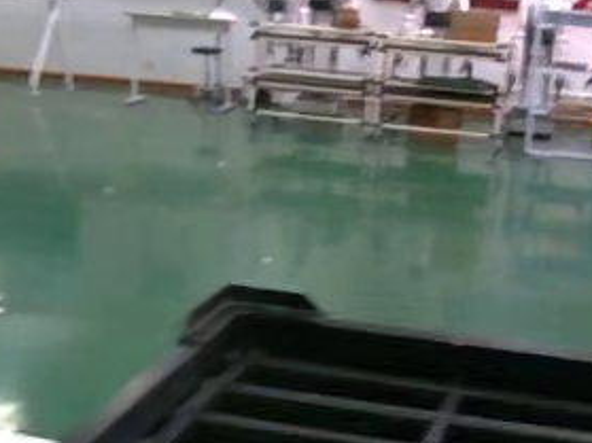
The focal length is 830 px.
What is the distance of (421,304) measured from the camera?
10.391 feet

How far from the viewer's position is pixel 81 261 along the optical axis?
3522 millimetres

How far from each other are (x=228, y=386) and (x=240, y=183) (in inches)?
180.67

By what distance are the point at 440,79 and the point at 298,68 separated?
1.22 m

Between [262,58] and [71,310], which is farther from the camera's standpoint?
[262,58]

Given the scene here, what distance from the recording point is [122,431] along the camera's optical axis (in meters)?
0.44

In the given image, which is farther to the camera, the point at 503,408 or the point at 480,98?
the point at 480,98

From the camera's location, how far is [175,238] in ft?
12.88

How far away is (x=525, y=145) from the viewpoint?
6538 millimetres

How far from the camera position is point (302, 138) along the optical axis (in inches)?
261.83

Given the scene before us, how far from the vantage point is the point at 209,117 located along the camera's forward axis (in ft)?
24.05

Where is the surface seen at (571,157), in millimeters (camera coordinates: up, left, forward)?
(524, -2230, 6539)

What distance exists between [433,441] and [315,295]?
9.152 ft

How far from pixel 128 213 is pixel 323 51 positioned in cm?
317.4

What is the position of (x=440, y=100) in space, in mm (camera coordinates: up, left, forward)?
(950, -1136, 6510)

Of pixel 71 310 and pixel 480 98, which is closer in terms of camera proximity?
pixel 71 310

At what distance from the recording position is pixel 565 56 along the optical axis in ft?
20.92

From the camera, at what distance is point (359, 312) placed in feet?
10.06

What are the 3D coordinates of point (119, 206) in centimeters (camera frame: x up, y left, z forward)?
(7.0, 87.4, 444.3)

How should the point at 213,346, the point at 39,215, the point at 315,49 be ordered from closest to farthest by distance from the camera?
1. the point at 213,346
2. the point at 39,215
3. the point at 315,49

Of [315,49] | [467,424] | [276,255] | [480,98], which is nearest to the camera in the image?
[467,424]

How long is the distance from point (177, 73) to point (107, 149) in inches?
84.31

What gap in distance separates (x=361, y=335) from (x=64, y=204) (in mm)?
4068
